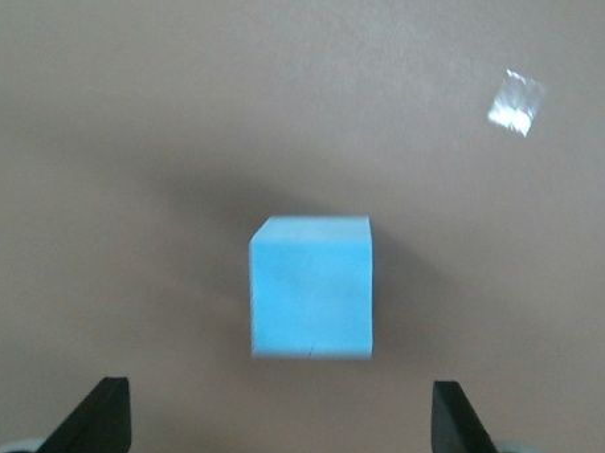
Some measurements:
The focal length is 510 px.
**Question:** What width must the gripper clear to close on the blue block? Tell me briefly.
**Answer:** Just about 6.1cm.

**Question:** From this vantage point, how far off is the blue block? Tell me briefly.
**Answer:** About 26.0cm.

